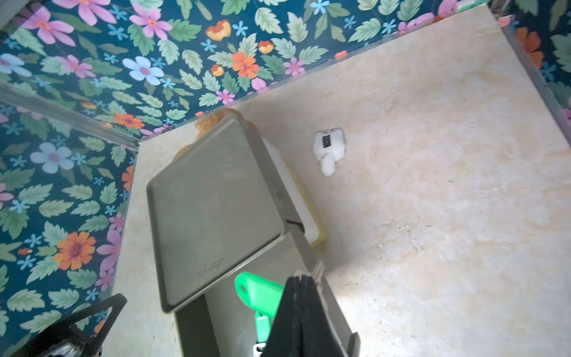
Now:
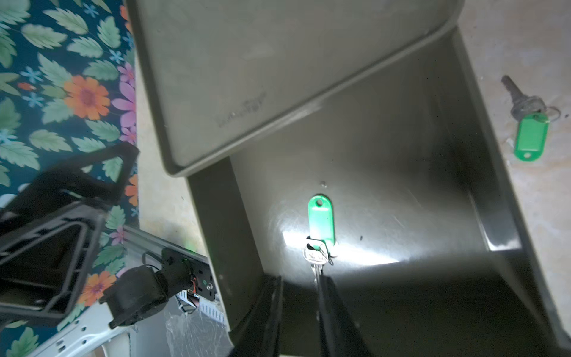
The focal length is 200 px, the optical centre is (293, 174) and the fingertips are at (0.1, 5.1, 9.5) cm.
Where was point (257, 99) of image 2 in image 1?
[219, 260]
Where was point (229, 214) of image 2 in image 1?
[203, 338]
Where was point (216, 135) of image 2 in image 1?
[196, 282]
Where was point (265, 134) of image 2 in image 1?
[223, 279]
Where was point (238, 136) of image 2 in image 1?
[209, 282]
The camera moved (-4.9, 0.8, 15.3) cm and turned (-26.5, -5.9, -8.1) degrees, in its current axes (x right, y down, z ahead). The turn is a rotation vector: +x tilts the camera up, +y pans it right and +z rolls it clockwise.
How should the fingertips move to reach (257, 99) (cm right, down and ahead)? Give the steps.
In image 1: (219, 260)
Lens distortion: small, but non-square pixels can throw off triangulation
Estimated depth ~ 12.0 cm
Right of the camera ~ -2.2 cm
Down from the camera ~ -4.2 cm
Offset = (right, down, depth) - fingertips = (-2.2, -4.2, 12.0) - (0.1, 5.1, 9.5) = (-2.3, -9.3, 2.5) cm
Between the fingers? no
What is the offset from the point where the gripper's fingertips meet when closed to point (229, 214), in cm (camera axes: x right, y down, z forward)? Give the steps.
In image 1: (203, 338)
Lens distortion: small
Corrected for the turn = (203, 338) rotated by (26.5, 5.9, 8.1) degrees = (230, 208)
Shift in y = 208 - 214 = -6 px, too small to triangulate
Estimated depth ~ 18.9 cm
Right of the camera ~ -6.1 cm
Down from the camera ~ 3.6 cm
Offset = (right, down, depth) - fingertips = (-6.1, 3.6, 18.9) - (0.1, 5.1, 9.5) = (-6.2, -1.5, 9.4) cm
Between the fingers? no
